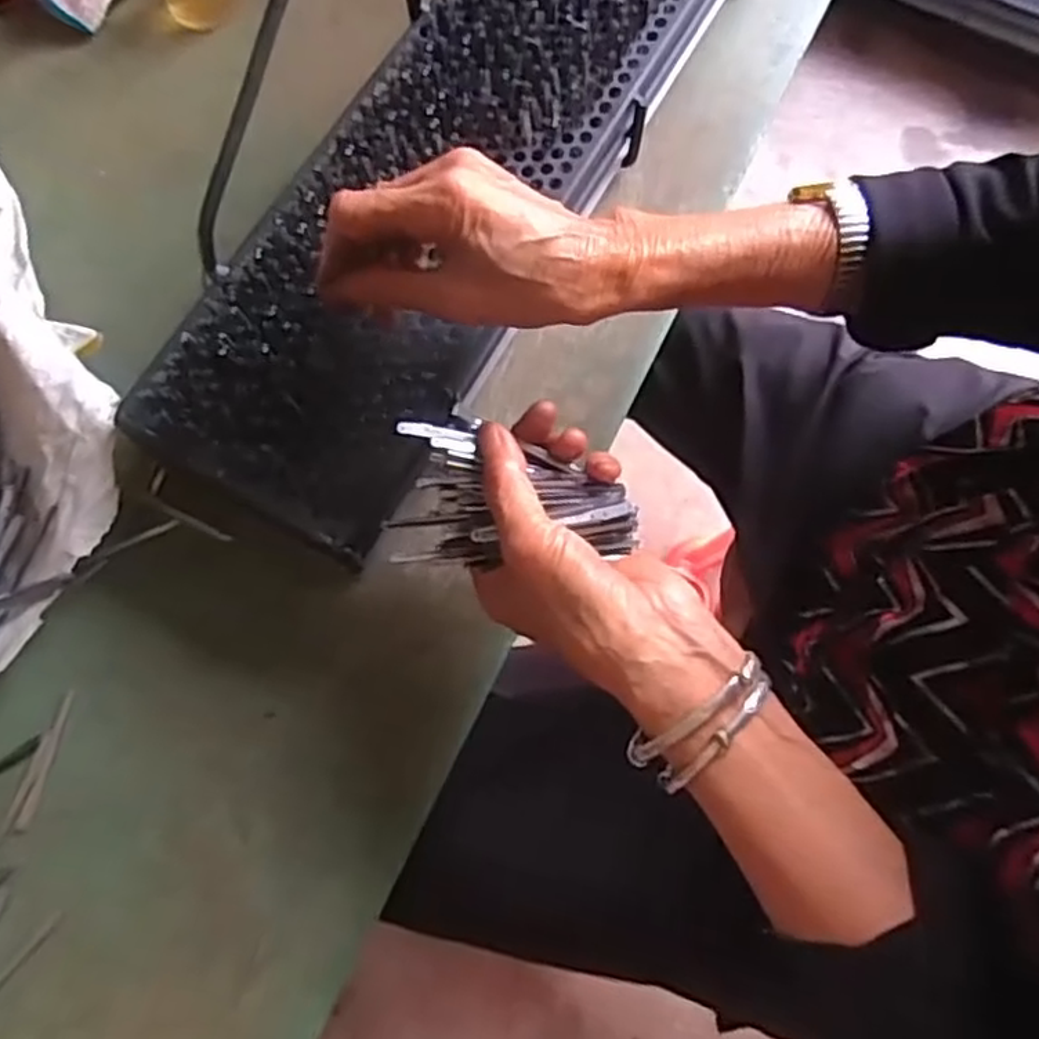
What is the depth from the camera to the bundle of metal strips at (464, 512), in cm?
37.5
